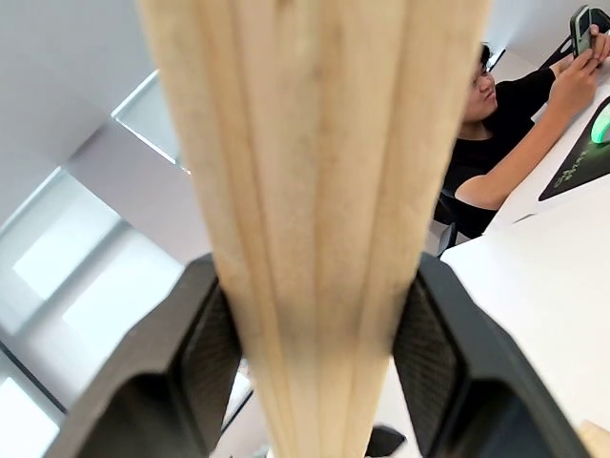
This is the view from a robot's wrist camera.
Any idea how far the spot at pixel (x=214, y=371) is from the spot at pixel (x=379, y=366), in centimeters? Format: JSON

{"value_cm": 4.6}

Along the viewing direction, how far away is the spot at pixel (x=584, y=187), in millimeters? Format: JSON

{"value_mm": 449}

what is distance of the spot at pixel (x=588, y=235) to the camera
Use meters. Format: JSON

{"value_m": 0.368}

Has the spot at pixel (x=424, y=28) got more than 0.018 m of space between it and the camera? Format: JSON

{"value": true}

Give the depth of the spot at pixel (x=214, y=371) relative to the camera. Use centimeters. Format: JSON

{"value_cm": 6.5}

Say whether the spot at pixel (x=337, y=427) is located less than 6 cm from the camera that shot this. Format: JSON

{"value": false}

